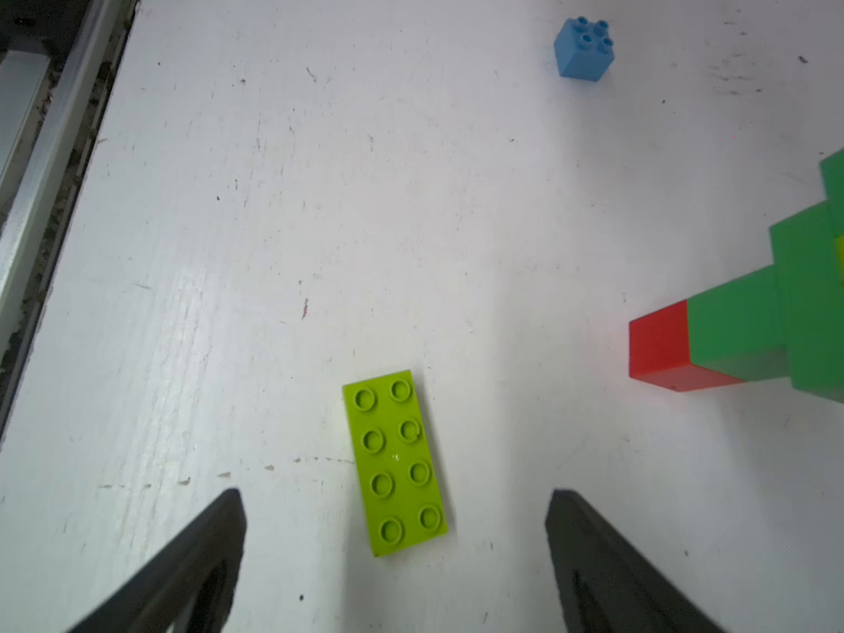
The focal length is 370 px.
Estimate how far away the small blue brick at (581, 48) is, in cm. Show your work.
True span ~ 4.2 cm
Edge pixels: (553, 45), (614, 53)
Apparent span = sqrt((614 - 553)**2 + (53 - 45)**2) = 62 px
Distance from the camera = focal length * true span / apparent span = 370 * 4.2 / 62 = 25.1 cm
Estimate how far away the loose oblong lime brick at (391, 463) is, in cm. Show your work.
True span ~ 3.2 cm
Edge pixels: (357, 471), (431, 456)
Apparent span = sqrt((431 - 357)**2 + (471 - 456)**2) = 76 px
Distance from the camera = focal length * true span / apparent span = 370 * 3.2 / 76 = 15.6 cm
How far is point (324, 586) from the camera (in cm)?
15.5
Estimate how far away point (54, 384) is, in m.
0.161
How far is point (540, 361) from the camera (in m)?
0.203
